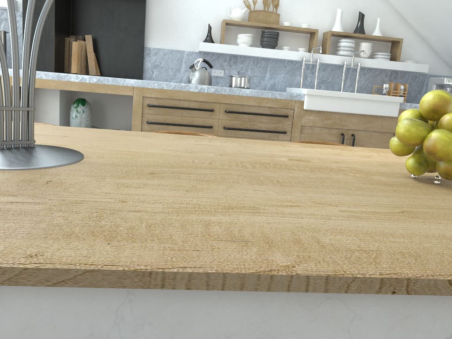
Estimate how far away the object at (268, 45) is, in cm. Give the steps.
Opposite edges: (260, 44), (277, 45)
Physical size ≈ 19.9 cm
Apparent size = √((277 - 260)² + (45 - 44)²) = 17 px
Focal length ≈ 390 px
Depth = focal length × physical size / apparent size = 390 × 19.9 / 17 = 456.5 cm
